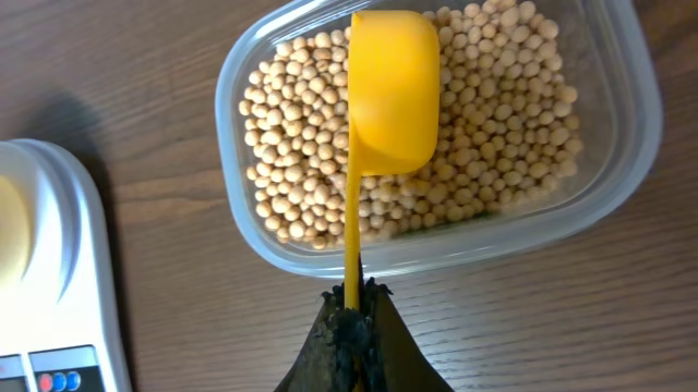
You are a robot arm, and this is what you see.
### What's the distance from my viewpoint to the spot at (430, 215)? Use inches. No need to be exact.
6 in

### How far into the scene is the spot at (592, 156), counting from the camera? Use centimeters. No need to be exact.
13 cm

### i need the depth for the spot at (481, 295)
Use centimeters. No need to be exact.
19 cm

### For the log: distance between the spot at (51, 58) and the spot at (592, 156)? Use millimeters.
392 mm

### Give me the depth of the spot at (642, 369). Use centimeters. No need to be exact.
17 cm

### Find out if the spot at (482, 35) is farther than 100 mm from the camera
Yes

